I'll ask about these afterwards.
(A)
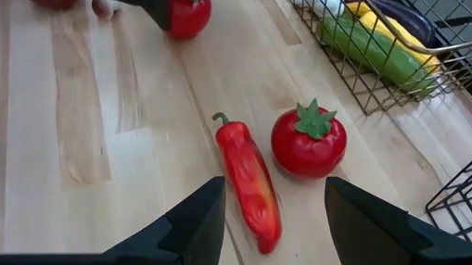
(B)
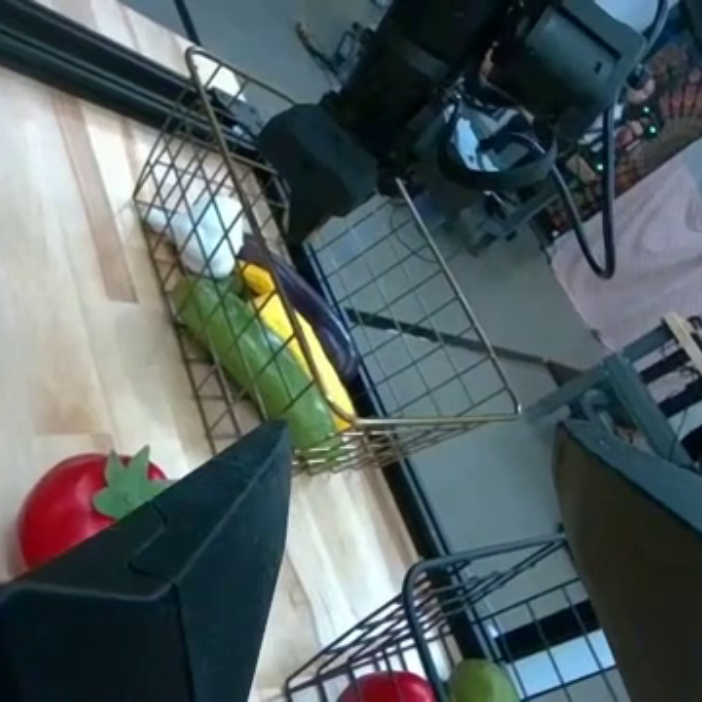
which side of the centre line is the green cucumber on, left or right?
left
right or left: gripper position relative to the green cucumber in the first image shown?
left
